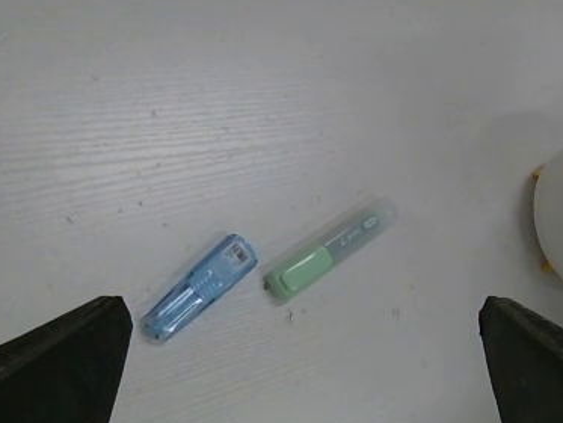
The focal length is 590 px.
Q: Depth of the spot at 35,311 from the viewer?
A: 34 cm
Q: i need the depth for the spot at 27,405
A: 10 cm
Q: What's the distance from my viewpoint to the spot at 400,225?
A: 46 cm
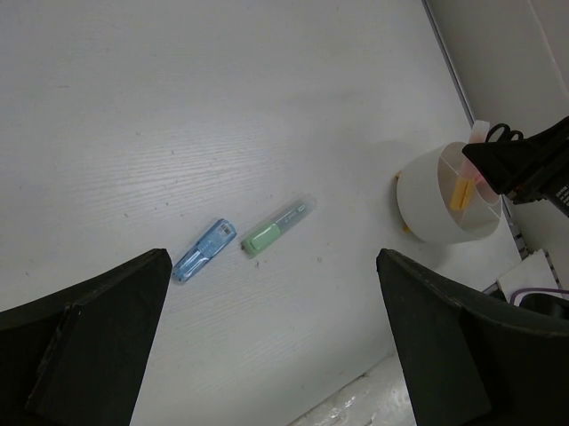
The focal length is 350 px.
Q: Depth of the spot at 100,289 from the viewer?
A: 10 cm
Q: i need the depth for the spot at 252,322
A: 40 cm
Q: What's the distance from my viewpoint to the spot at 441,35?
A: 76 cm
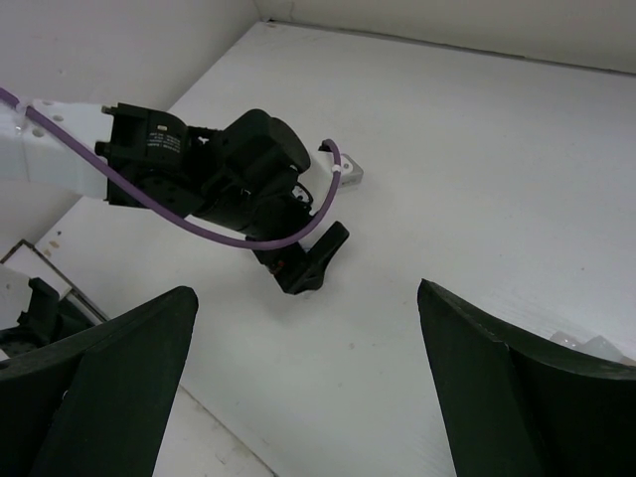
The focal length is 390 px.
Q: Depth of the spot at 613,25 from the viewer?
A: 54 cm
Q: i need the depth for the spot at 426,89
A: 66 cm
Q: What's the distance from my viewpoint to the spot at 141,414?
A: 10 cm
